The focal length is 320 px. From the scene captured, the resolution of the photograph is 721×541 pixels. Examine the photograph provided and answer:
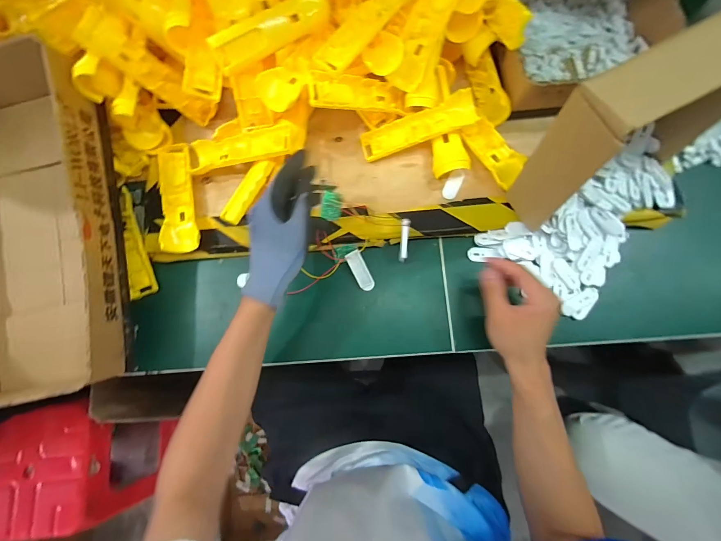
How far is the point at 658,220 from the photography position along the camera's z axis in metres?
0.437

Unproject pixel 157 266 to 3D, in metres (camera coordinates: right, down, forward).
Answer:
(-0.296, -0.006, 0.471)

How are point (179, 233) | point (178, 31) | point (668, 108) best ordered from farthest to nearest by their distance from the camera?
point (179, 233)
point (178, 31)
point (668, 108)

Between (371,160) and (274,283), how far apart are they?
24.3cm

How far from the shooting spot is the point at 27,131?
50.1cm

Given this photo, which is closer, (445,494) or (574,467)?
(574,467)

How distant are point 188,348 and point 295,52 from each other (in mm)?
428

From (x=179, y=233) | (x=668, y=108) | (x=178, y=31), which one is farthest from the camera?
(x=179, y=233)

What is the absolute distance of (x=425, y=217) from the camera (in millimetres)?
462

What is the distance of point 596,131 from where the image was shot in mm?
277

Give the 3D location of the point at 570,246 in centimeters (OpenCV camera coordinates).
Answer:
(28.3, -3.2, 43.7)

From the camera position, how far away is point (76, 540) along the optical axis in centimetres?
90.9

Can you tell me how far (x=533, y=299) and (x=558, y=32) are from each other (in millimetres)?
420

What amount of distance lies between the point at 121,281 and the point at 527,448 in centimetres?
56.1

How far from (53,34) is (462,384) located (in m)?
0.751

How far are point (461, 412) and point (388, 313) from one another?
0.716ft

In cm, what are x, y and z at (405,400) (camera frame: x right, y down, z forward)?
(7.7, 22.1, 55.3)

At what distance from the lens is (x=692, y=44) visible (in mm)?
271

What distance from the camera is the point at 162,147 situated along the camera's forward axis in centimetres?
48.4

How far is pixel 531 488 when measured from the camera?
407mm

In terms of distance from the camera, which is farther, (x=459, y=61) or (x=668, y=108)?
(x=459, y=61)

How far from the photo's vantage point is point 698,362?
2.487 ft
